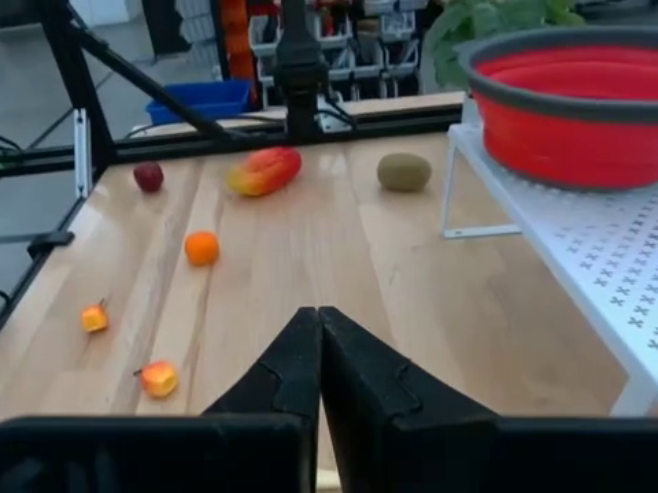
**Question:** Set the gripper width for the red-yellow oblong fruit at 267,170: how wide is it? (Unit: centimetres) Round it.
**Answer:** 6 centimetres

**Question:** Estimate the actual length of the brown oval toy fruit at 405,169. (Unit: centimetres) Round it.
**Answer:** 7 centimetres

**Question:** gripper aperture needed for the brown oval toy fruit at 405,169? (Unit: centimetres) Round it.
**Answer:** 5 centimetres

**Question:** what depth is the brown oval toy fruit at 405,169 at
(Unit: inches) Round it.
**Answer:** 24 inches

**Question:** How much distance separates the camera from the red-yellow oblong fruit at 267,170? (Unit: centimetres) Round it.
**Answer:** 64 centimetres

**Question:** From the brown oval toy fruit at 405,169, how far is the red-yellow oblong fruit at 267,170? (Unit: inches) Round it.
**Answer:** 7 inches

